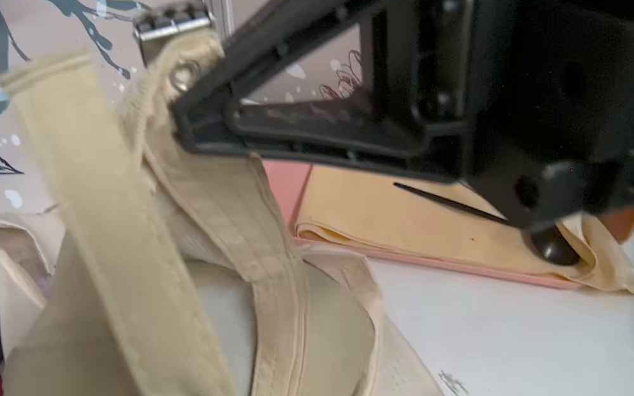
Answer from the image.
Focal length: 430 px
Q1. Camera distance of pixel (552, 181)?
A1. 10.8 centimeters

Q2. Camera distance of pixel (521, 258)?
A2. 50.0 centimeters

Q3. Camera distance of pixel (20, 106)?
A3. 7.1 centimeters

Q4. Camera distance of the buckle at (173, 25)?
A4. 10.0 centimeters

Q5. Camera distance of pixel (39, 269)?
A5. 36.2 centimeters

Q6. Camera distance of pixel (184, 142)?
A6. 10.8 centimeters

